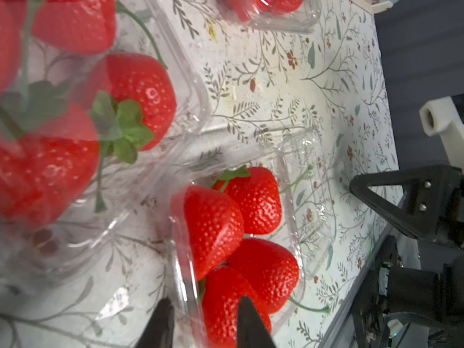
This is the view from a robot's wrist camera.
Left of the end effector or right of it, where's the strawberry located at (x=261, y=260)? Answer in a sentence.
In the photo, the strawberry located at (x=261, y=260) is found to the right of the gripper.

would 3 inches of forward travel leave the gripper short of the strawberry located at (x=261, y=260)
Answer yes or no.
no

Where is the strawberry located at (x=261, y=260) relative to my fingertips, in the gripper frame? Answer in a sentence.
In the gripper's own frame, the offset from the fingertips to the strawberry located at (x=261, y=260) is 1.3 inches right, 1.4 inches down and 2.1 inches forward.

